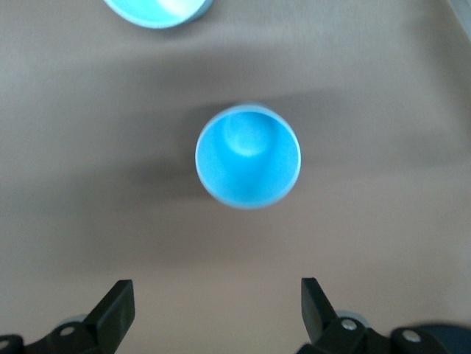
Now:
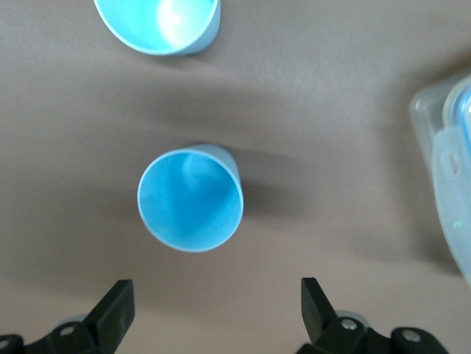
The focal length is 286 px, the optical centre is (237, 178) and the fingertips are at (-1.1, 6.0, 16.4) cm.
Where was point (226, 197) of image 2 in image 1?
[278, 144]
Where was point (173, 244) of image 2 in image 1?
[242, 202]
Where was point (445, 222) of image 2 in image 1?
out of view
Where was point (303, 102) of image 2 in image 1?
[324, 27]
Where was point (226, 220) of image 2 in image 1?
[285, 167]
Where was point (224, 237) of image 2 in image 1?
[288, 184]
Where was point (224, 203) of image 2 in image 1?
[277, 152]
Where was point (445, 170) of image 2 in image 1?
out of view
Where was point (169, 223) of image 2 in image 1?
[231, 185]
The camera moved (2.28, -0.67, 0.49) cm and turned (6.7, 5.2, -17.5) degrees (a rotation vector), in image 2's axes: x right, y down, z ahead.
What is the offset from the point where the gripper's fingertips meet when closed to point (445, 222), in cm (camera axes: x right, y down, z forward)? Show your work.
Same point in image 1: out of view, so can't triangulate
Depth ≈ 25.1 cm
Right of the camera ≈ 18.5 cm
Down from the camera ≈ 3.9 cm
Offset = (right, down, depth) - fingertips = (18.5, 3.9, 25.1) - (-1.1, 6.0, 16.4) = (19.6, -2.1, 8.7) cm
Would closing now pinch that exact spot? no
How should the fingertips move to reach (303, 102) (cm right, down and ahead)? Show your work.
Same point in image 1: (324, 27)
Lens distortion: small
Corrected for the turn = (324, 27) rotated by (-6.7, -5.2, 17.5) degrees = (327, 97)
Shift in x = 327 - 303 = 24 px
Pixels from centre = 327 - 237 = 90 px
Depth = (focal length * move right - pixels from centre * move ahead) / shift = (286 * 2.28 - 90 * 0.49) / 24 = (652.08 - 44.1) / 24 = 607.98 / 24 = 25.3 cm
Right of the camera = (x - centre x) * depth / focal length = (303 - 237) * 25.3 / 286 = 5.8 cm
Down from the camera = (y - centre y) * depth / focal length = (102 - 178) * 25.3 / 286 = -6.7 cm
Offset = (right, down, depth) - fingertips = (5.8, -6.7, 25.3) - (-1.1, 6.0, 16.4) = (6.9, -12.7, 8.9) cm
Would closing now pinch that exact spot? no
